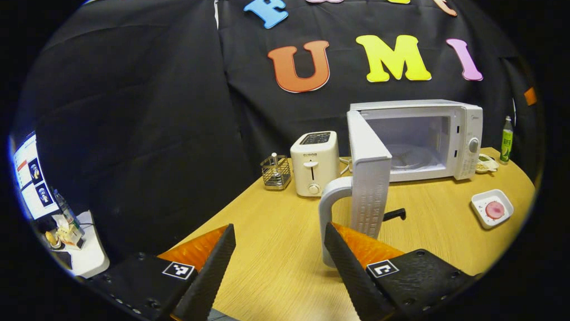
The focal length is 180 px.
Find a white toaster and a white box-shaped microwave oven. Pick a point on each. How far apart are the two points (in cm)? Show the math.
White toaster: pixel (314, 149), depth ≈ 41.8 cm
White box-shaped microwave oven: pixel (428, 129), depth ≈ 43.2 cm
Gap across the image ≈ 39.5 cm
Depth gap = 43.2 - 41.8 = 1.4 cm
Straight-line distance = sqrt(gap across the image^2 + depth gap^2) = sqrt(39.5^2 + 1.4^2) = 39.5 cm
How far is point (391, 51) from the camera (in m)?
0.58
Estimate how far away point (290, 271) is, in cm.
23.6
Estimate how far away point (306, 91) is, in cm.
74.8
